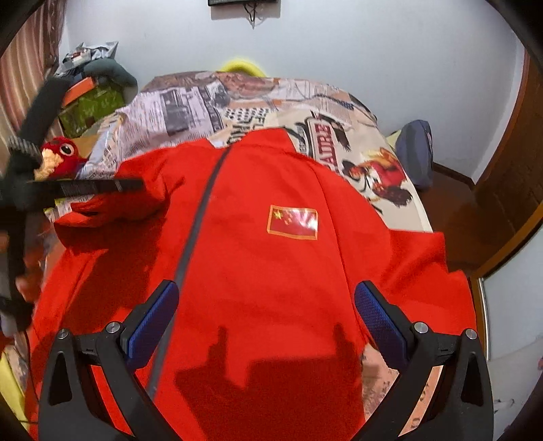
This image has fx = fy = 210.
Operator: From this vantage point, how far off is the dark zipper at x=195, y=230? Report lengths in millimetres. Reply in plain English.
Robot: About 225 mm.
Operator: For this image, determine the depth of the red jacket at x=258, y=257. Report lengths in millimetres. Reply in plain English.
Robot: I'd estimate 208 mm.
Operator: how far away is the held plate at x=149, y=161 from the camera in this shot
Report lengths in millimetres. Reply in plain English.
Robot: I can't find the held plate in this picture.
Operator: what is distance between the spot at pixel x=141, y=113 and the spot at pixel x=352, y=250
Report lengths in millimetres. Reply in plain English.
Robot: Around 536 mm.
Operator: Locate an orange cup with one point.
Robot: I don't see an orange cup.
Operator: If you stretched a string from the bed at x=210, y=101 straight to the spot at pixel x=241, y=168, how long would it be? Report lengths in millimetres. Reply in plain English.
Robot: ~330 mm
